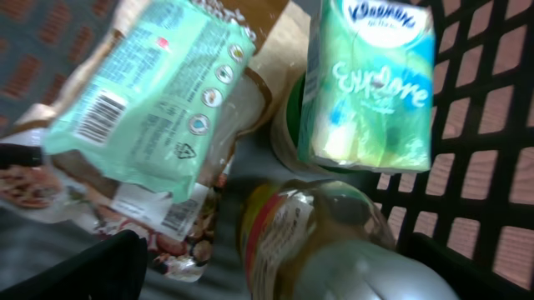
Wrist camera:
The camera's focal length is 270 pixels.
(1) To narrow the gripper's gap from the teal pack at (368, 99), is a move to the left or to the right needed?
Solution: Right.
(2) In the photo, does the teal pack lie right or left of the pale green packet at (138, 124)?
Solution: Right.
(3) Which vertical direction in the image takes the gripper toward the pale green packet, down or up?
Solution: Up.
(4) Is 2in of forward travel enough to carry the fingertips beyond the point where they line up with the teal pack?
Solution: Yes.
